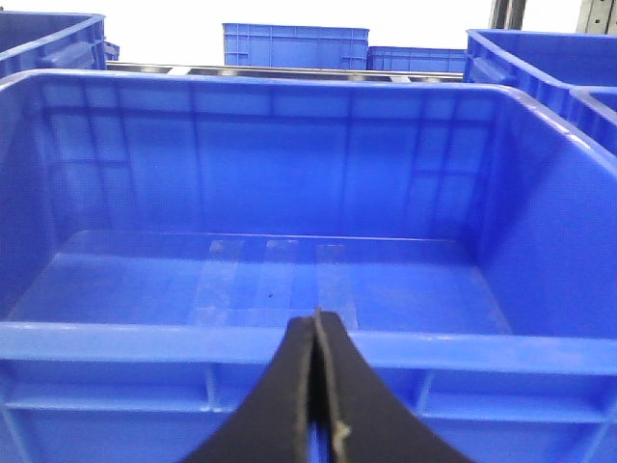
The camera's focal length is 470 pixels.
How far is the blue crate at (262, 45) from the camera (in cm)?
112.7
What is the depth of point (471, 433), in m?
0.194
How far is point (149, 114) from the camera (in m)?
0.402
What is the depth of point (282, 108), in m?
0.398
